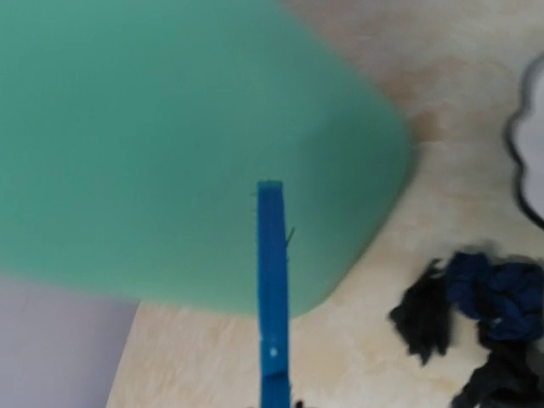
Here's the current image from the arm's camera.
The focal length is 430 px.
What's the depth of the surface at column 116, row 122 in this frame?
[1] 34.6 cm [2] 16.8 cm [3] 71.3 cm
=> [2]
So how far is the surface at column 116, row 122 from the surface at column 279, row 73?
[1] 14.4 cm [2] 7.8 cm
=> [2]
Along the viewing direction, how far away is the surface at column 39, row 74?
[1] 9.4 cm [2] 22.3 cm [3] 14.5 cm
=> [3]
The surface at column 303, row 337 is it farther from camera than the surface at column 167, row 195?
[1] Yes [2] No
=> [1]
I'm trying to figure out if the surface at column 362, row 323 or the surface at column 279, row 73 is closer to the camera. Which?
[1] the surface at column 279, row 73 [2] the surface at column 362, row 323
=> [1]
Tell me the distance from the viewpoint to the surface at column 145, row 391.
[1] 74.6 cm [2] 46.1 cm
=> [2]
